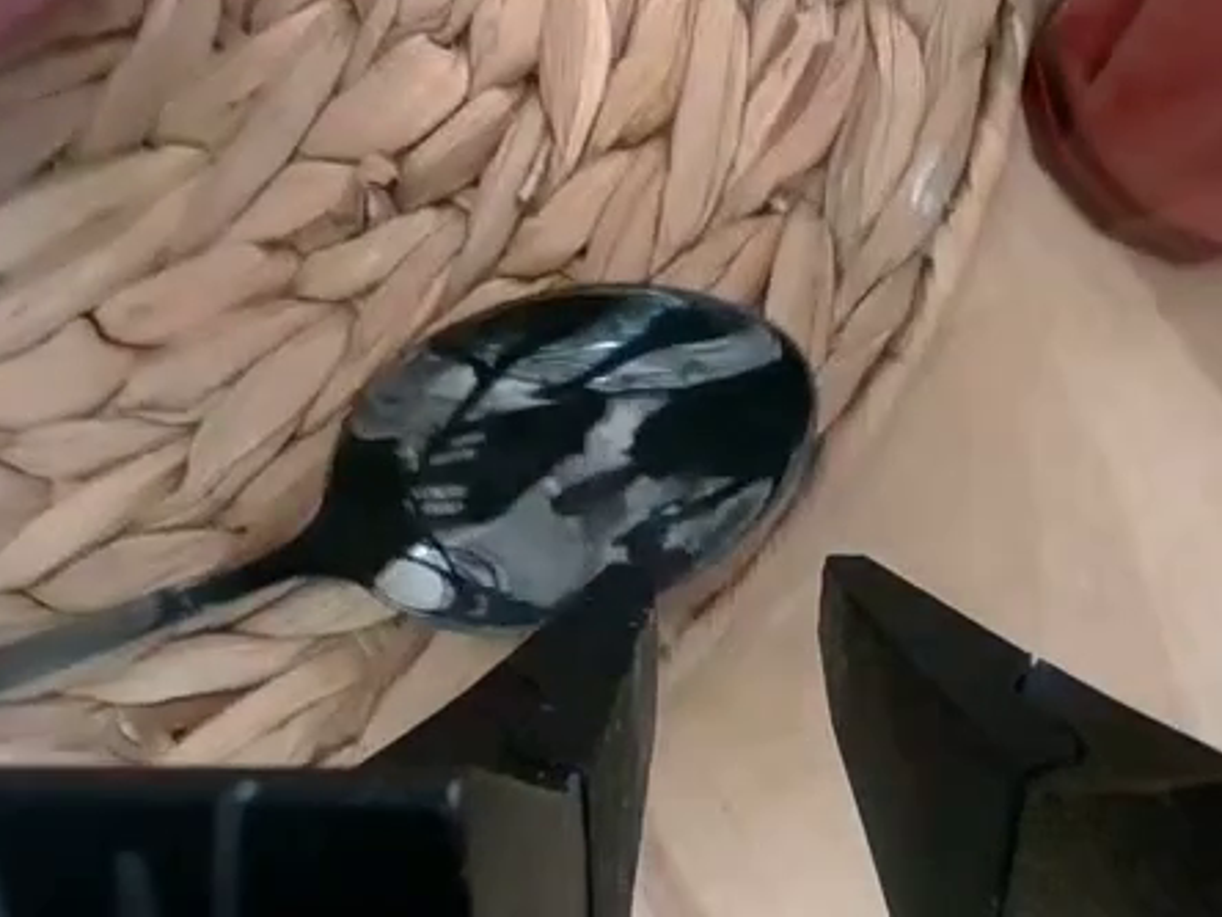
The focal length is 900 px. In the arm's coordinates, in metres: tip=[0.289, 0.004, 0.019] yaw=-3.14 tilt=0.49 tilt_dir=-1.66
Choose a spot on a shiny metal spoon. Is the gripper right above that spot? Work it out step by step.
Shiny metal spoon: at (576, 450)
Spot straight below the gripper: (730, 576)
Error right in the picture ≈ -0.022 m
Error up in the picture ≈ 0.017 m
Picture right, in the arm's axes = (cos(yaw), sin(yaw)) = (cos(-3.14), sin(-3.14)) = (-1.000, -0.002)
Picture up, in the arm's axes = (-sin(yaw), cos(yaw)) = (0.002, -1.000)
Move = error right × picture right + error up × picture up = -0.022 × (-1.000, -0.002) + 0.017 × (0.002, -1.000) = (0.022, -0.017) m
Target = tip + move = (0.289, 0.004) + (0.022, -0.017) = (0.311, -0.013) m
Length of the move = √(0.022² + (-0.017)²) = 0.028 m
Lined up (within 0.02 m)? 0.028 ≥ 0.02, so no
